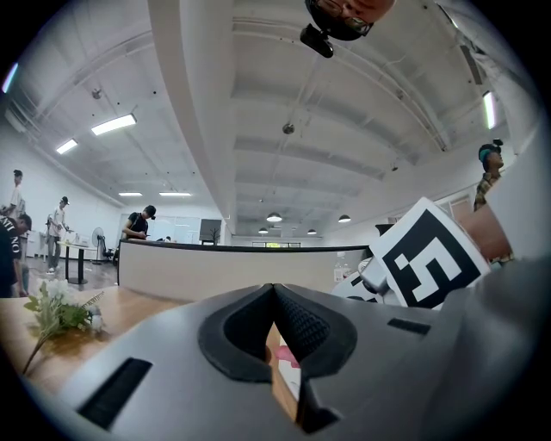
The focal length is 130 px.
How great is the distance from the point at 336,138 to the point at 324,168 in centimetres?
111.8

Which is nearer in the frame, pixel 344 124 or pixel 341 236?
pixel 344 124

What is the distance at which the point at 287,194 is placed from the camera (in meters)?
5.145

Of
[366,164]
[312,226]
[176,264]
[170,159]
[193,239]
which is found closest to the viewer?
[176,264]

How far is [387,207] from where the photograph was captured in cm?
383.5

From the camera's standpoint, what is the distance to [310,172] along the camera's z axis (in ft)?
13.086

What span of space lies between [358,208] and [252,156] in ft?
15.313

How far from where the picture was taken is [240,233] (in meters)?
6.111

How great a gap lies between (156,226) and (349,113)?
22.830 ft

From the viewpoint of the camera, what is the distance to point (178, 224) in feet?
14.304

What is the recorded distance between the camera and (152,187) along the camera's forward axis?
3.760 meters

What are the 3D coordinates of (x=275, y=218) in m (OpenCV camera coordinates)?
(0.074, -0.128, 4.248)

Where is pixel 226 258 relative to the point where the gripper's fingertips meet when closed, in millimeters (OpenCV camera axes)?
(-221, 117, 465)

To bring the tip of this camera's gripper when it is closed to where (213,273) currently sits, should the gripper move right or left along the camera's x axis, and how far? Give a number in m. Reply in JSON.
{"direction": "left", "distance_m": 0.282}

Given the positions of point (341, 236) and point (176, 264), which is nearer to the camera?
point (176, 264)

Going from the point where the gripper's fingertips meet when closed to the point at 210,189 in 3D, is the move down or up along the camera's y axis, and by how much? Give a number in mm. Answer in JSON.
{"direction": "up", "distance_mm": 677}

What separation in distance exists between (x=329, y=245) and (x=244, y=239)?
13.585 feet

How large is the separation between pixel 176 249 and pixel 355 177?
206.30 inches

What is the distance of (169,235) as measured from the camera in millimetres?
4160

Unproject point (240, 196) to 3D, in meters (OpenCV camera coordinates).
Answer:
(-1.328, -1.053, 5.237)

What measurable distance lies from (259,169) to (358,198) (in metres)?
4.290

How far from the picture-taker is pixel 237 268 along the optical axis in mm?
576

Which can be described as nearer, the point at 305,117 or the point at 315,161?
the point at 305,117

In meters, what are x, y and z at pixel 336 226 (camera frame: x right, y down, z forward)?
(3.040, 0.185, 5.879)

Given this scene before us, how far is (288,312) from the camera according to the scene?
7.8 cm

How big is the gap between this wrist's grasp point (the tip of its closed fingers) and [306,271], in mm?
588

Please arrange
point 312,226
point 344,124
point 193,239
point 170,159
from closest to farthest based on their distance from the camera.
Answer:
1. point 344,124
2. point 170,159
3. point 193,239
4. point 312,226
